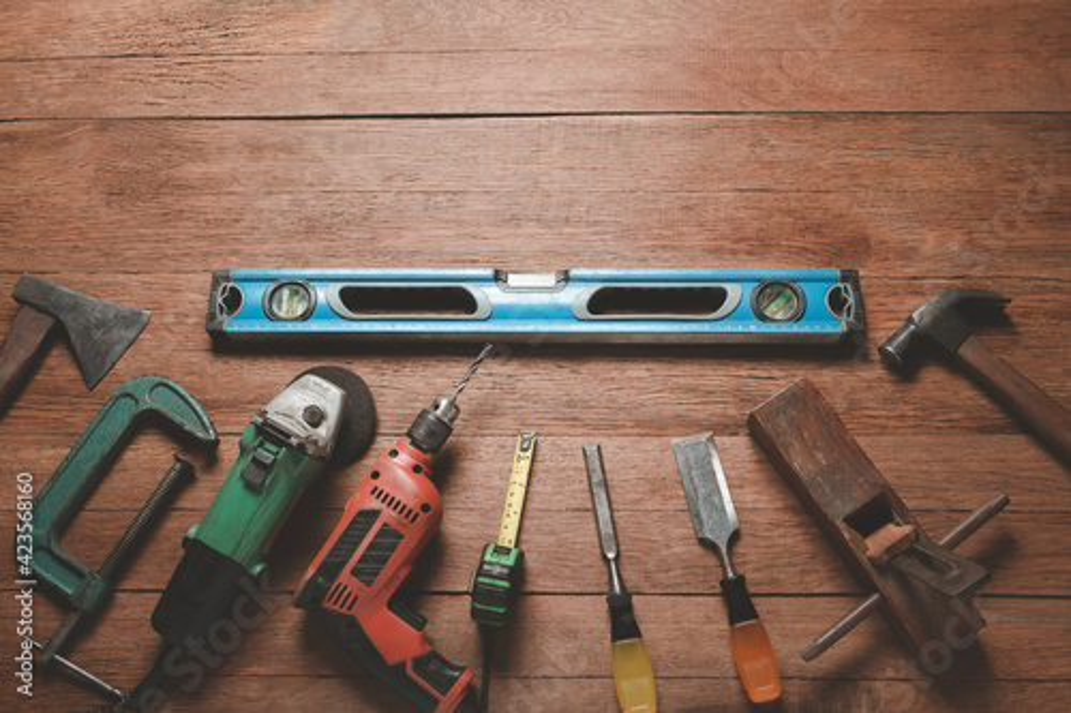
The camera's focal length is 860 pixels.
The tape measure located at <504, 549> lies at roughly 0.72 metres from the camera.
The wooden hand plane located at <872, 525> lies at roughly 0.74 metres from the camera.
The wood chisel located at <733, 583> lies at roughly 0.72 metres from the camera.
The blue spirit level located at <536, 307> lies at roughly 0.80 metres from the camera.
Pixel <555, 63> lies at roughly 0.89 metres from the camera.
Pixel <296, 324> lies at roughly 0.80 metres from the camera.
